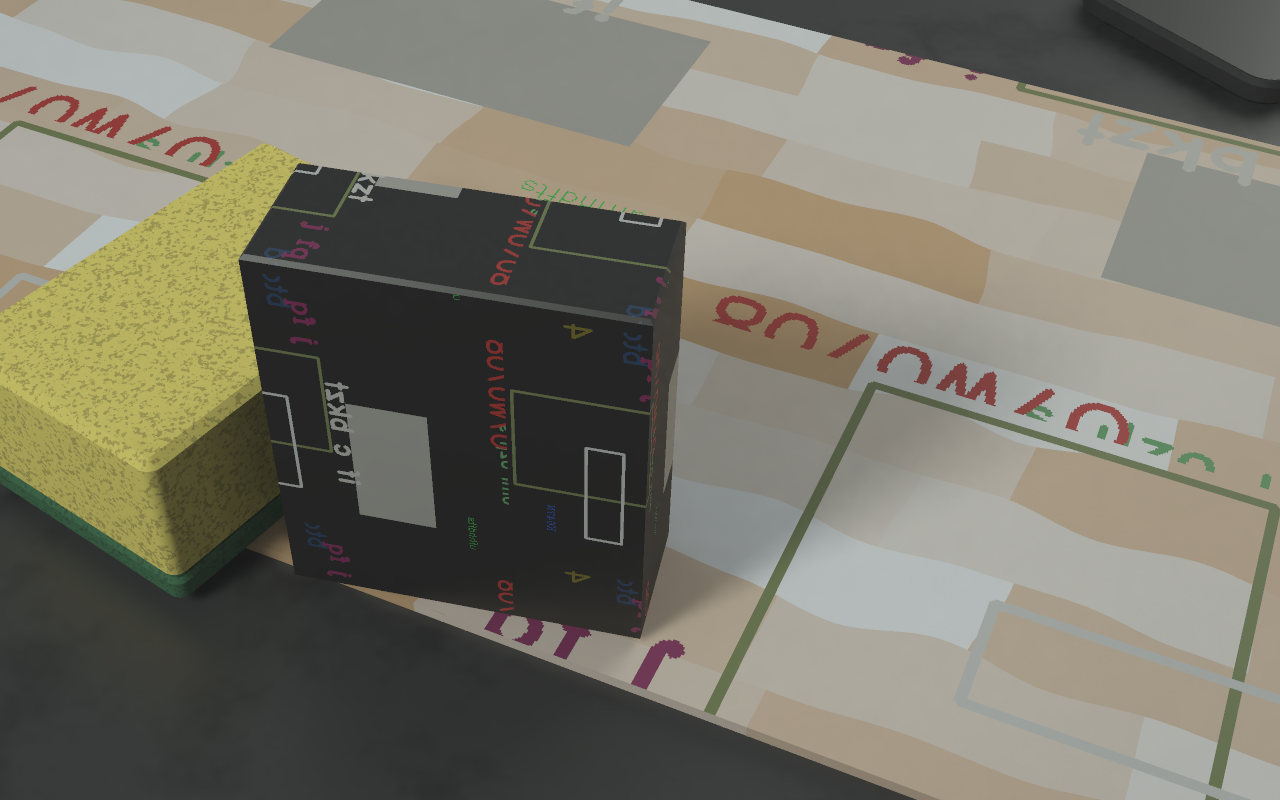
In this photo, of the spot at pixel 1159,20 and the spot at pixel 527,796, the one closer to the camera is the spot at pixel 527,796.
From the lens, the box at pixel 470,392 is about 298 mm away.
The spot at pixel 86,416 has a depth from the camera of 322 mm.
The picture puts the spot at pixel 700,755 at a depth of 320 mm.
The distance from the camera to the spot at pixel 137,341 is 338 mm.
